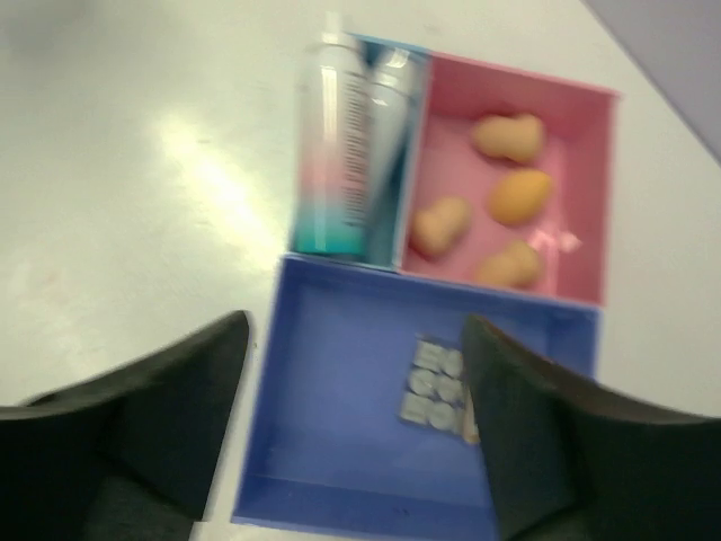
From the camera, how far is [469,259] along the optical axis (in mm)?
372

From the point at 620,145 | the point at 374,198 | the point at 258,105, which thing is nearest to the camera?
the point at 374,198

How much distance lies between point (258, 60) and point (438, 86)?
0.527 ft

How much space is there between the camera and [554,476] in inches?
2.88

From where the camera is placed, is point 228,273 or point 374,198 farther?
point 228,273

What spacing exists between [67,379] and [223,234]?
0.524ft

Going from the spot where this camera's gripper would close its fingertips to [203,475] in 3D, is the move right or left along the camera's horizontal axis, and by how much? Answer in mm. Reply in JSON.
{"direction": "left", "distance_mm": 37}

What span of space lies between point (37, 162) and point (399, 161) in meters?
0.292

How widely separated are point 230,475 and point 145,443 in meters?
0.287

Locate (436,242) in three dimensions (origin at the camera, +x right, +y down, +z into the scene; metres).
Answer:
(0.051, -0.019, 0.340)

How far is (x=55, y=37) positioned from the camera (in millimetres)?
370

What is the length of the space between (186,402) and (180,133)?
0.326m

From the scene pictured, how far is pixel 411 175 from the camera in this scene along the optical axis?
1.009 feet

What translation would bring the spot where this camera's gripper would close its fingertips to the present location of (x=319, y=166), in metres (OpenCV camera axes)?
(-0.025, -0.081, 0.121)

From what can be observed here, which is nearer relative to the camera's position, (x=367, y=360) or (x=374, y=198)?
(x=374, y=198)

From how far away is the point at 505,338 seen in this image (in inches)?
4.58

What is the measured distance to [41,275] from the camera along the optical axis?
1.120 feet

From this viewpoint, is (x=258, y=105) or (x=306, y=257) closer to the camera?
(x=306, y=257)

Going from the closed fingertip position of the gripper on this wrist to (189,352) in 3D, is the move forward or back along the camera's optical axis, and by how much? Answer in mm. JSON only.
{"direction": "back", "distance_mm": 44}

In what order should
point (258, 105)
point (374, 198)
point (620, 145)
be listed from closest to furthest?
point (374, 198) < point (258, 105) < point (620, 145)

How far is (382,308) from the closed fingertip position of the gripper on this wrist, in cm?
21.2

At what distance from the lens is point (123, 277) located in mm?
347

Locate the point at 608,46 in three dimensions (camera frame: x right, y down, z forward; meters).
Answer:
(0.230, -0.213, 0.422)

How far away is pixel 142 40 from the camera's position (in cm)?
37.8

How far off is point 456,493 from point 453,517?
30mm

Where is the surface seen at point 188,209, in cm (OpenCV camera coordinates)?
(-14.9, -4.8, 36.0)

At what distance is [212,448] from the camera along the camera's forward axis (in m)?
0.117
